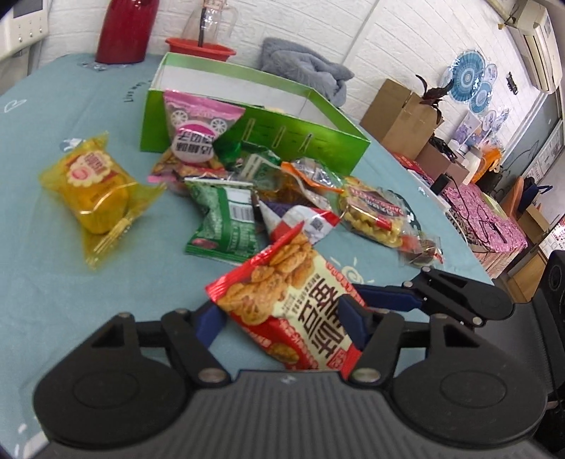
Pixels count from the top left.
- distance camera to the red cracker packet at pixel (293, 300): 143 mm.
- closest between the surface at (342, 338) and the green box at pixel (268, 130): The surface at (342, 338).
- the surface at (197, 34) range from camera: 481 mm.
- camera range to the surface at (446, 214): 734 mm.
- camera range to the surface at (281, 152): 295 mm.
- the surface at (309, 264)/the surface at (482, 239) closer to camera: The surface at (309, 264).
